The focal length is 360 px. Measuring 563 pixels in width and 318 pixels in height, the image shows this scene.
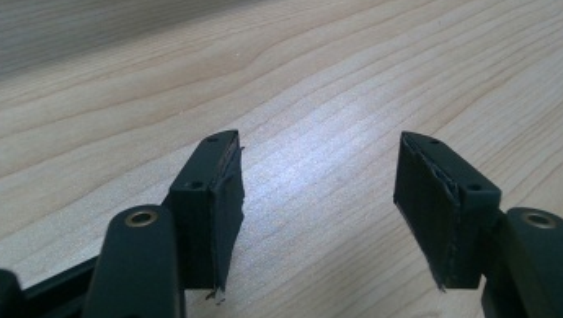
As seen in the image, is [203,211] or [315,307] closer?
[203,211]

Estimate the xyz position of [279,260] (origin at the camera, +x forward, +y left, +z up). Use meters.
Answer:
(0.120, 0.000, -0.034)

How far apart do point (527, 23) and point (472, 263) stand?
0.693ft

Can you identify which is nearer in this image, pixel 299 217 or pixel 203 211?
pixel 203 211

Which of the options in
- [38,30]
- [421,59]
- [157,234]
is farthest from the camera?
[421,59]

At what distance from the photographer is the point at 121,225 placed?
7.1 cm

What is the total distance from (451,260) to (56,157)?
124mm

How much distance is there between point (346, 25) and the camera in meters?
0.182

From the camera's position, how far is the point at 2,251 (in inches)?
4.17

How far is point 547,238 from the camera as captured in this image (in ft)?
0.206

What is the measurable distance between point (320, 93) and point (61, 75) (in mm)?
102

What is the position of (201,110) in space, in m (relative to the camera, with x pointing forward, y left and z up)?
(0.141, 0.031, 0.019)

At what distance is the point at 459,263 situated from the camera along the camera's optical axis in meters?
0.077

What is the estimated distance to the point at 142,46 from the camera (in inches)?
5.93

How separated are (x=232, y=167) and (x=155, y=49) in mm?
86

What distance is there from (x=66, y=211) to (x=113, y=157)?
0.89 inches

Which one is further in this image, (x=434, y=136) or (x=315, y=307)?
(x=434, y=136)

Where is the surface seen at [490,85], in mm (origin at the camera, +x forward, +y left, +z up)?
(183, -111, 39)

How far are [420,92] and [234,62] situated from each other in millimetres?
90

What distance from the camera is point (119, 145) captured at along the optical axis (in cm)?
12.8

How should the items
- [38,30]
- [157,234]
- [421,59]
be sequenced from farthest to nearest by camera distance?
[421,59] → [38,30] → [157,234]

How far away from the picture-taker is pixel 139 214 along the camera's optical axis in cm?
7.4

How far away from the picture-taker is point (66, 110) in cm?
13.1
